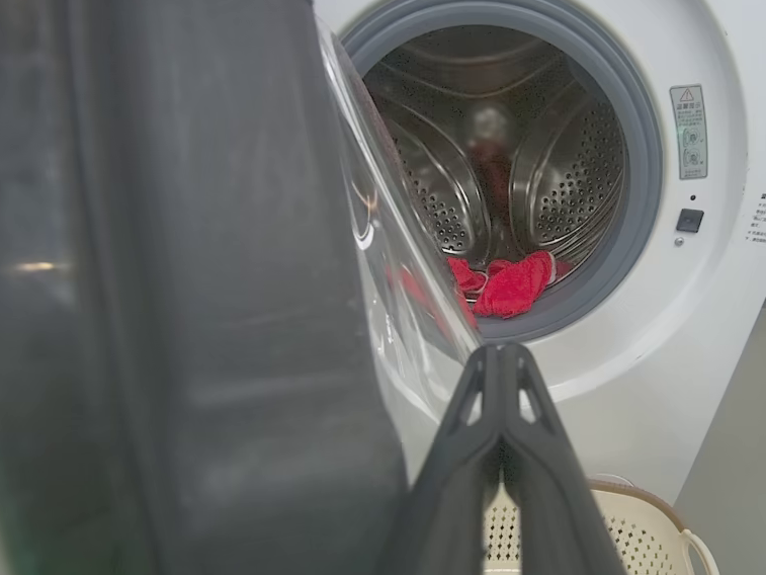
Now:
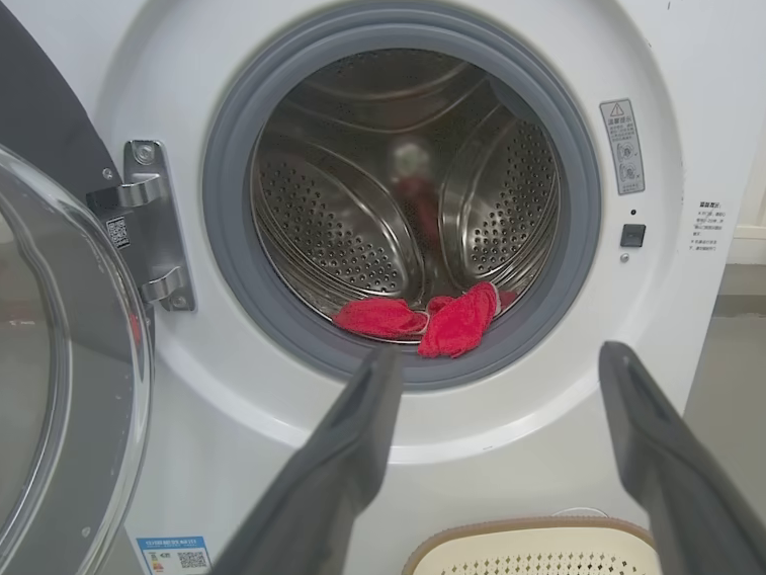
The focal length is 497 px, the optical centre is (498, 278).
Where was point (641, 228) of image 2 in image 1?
[698, 214]
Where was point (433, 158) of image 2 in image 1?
[510, 125]
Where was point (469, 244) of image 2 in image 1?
[536, 211]
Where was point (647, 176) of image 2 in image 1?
[710, 163]
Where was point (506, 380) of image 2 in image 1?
[552, 343]
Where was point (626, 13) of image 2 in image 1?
[705, 1]
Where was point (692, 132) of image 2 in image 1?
[762, 123]
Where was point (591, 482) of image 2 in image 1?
[623, 449]
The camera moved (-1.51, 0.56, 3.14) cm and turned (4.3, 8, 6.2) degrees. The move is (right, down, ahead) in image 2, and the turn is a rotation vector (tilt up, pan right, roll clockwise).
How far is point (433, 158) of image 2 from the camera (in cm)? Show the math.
Same point in image 1: (510, 125)
Lens distortion: small
Corrected for the turn = (510, 125) rotated by (-4.3, -8, -6.2) degrees = (426, 167)
Parallax in y = 167 - 158 = 9 px, too small to triangulate
Depth by eye ≈ 72.3 cm
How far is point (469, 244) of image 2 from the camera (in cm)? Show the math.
Same point in image 1: (536, 211)
Lens distortion: small
Corrected for the turn = (536, 211) rotated by (-4.3, -8, -6.2) degrees = (461, 249)
Parallax in x = 461 - 469 = -8 px, too small to triangulate
Depth by eye ≈ 75.8 cm
